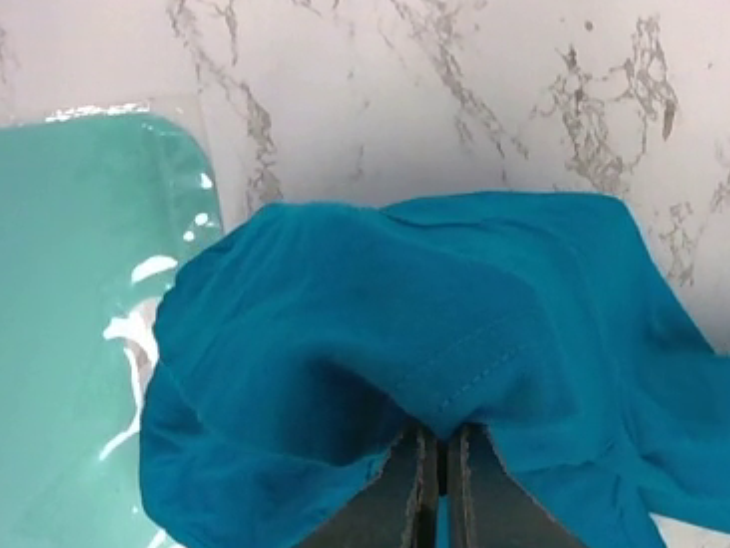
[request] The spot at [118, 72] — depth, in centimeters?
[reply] I'd estimate 37.2 cm.
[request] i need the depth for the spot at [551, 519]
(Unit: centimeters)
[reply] Somewhere near 9.1 cm.
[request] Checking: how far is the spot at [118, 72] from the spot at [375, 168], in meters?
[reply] Estimated: 0.123 m.
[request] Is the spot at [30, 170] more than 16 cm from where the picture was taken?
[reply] Yes.
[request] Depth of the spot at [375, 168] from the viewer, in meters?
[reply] About 0.377 m from the camera.
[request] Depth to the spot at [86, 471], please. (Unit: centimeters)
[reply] Estimated at 36.5 cm.
